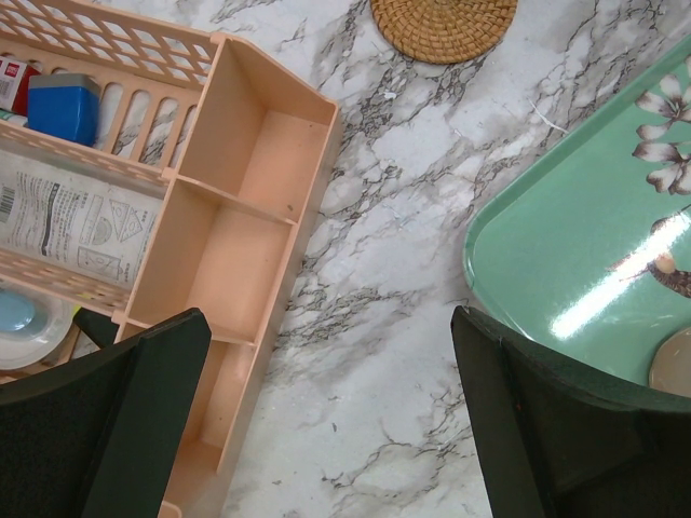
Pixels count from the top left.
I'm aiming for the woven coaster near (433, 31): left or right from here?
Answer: The answer is right.
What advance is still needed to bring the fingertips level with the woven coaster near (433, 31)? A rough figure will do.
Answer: Approximately 0.25 meters.
